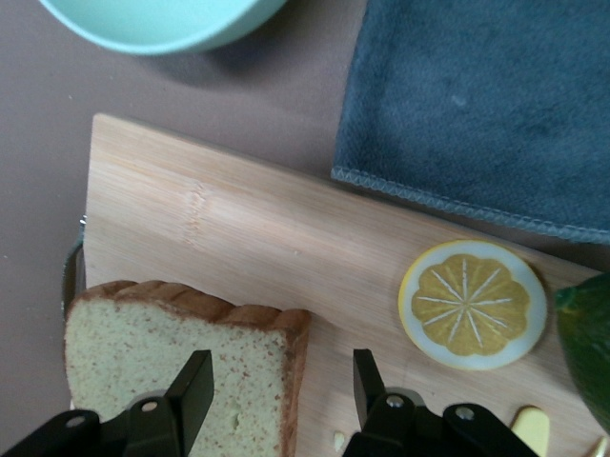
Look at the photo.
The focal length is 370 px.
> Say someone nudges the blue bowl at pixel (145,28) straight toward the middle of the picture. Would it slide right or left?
Right.
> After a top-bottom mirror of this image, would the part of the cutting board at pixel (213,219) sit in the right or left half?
Left.
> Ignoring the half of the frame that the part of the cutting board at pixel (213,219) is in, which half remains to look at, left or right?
Right.
